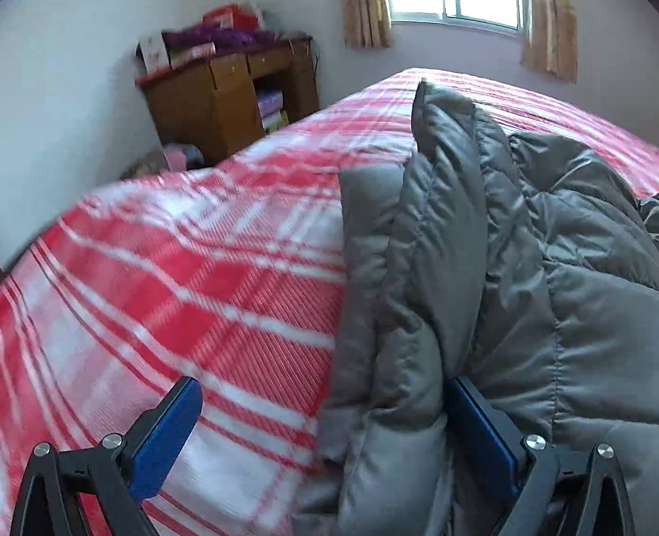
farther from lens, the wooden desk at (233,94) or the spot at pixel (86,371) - the wooden desk at (233,94)
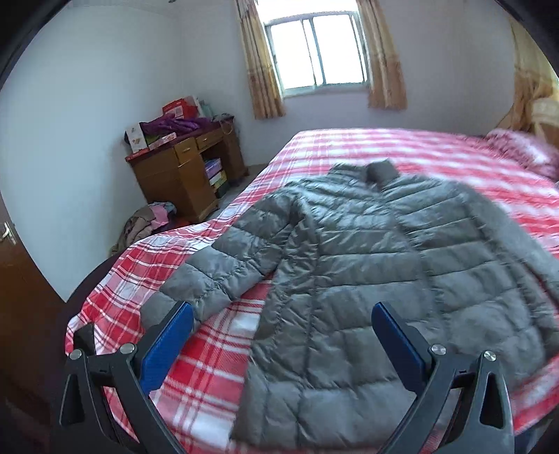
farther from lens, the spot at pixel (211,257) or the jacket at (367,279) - the spot at pixel (211,257)
